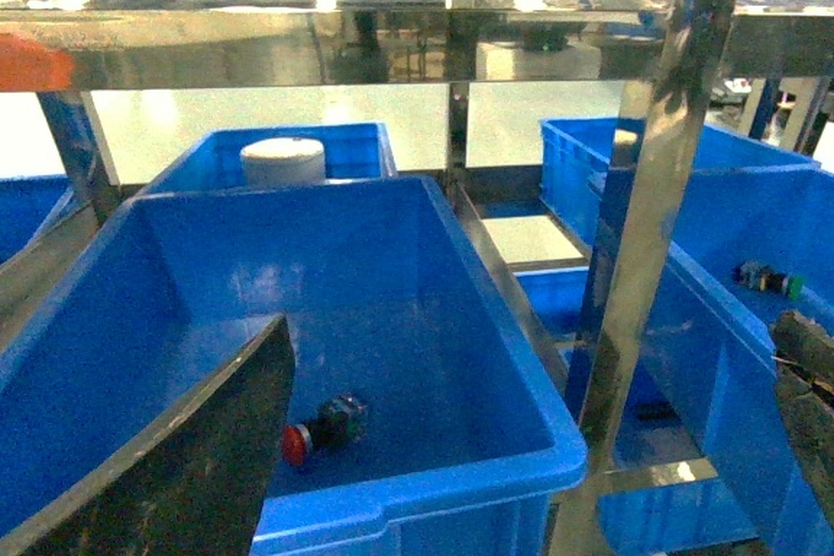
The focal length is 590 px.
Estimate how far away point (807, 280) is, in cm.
84.8
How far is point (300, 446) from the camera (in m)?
0.520
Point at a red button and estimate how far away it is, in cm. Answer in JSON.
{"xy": [322, 427], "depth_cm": 54.6}
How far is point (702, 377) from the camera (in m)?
0.525
